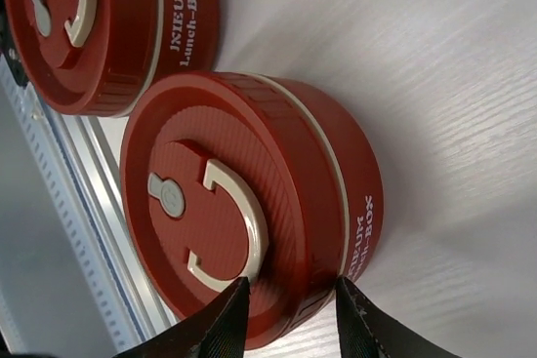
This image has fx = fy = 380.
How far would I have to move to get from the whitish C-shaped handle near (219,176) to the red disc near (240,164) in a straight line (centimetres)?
It comes to 0.9 centimetres.
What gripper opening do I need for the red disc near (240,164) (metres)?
0.120 metres, roughly.
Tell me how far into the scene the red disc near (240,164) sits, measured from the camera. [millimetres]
141 millimetres.
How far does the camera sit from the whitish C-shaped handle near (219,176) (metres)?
Depth: 0.142 metres.
